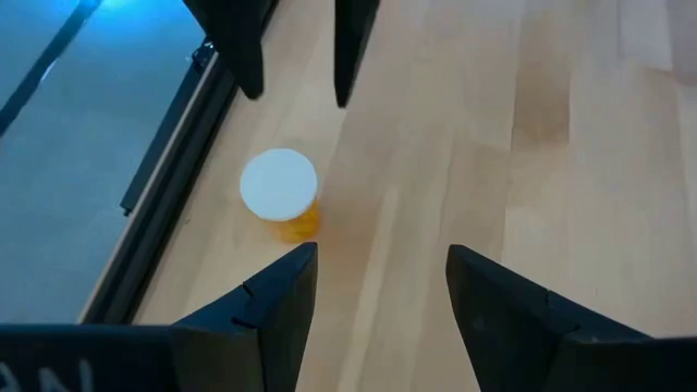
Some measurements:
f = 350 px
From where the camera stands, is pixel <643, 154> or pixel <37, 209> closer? pixel <643, 154>
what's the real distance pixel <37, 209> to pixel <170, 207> 1349 millimetres
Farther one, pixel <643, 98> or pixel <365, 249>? pixel <643, 98>
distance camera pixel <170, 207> 261 millimetres
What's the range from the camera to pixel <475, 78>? 319 millimetres
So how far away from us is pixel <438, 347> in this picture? 234 millimetres
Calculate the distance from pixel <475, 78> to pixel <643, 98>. 149 millimetres
